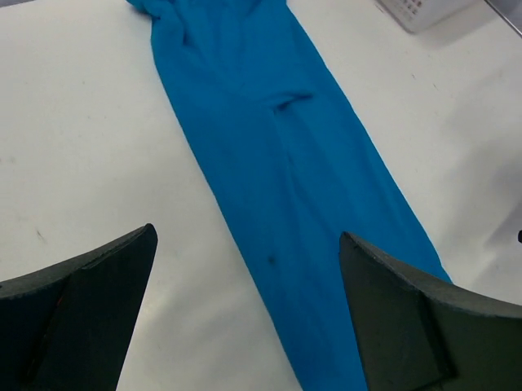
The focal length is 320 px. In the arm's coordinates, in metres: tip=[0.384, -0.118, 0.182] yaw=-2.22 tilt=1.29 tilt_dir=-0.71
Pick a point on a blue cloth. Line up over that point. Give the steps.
Blue cloth: pixel (298, 175)
Where the gripper would land: (216, 284)
Gap right in the picture ≈ 0.081 m
Gap up in the picture ≈ 0.119 m
Picture right, in the arm's axes = (cos(yaw), sin(yaw)) = (cos(-2.22), sin(-2.22)) = (-0.605, -0.797)
Picture up, in the arm's axes = (-sin(yaw), cos(yaw)) = (0.797, -0.605)
Move = gap right × picture right + gap up × picture up = 0.081 × (-0.605, -0.797) + 0.119 × (0.797, -0.605) = (0.046, -0.137) m
Goal = tip + move = (0.384, -0.118) + (0.046, -0.137) = (0.430, -0.255) m
Length of the move = √(0.046² + (-0.137)²) = 0.145 m
Lined up before moving (within 0.02 m)? 0.145 ≥ 0.02, so no
